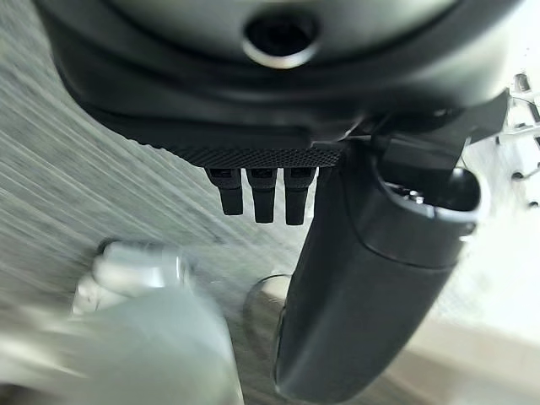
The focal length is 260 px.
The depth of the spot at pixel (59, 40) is 44 millimeters.
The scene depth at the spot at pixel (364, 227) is 60 millimeters.
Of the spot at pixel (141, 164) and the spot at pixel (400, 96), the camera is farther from the spot at pixel (141, 164).
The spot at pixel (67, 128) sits 487 millimeters from the camera.
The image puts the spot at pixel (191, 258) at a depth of 601 millimeters.
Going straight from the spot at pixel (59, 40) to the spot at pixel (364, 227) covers 70 millimeters.
